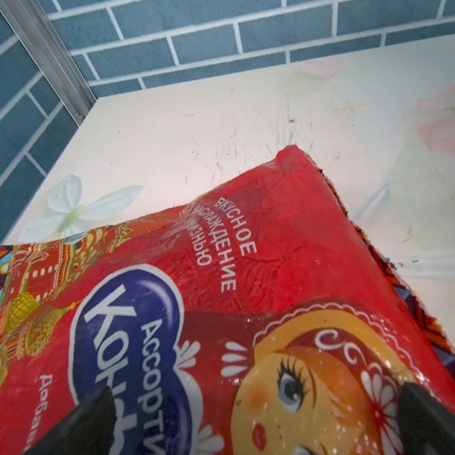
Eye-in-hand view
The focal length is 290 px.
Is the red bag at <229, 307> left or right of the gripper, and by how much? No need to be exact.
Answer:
10 millimetres to the left
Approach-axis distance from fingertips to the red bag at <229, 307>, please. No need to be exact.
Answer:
20 millimetres
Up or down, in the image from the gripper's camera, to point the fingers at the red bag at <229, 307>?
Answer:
Up
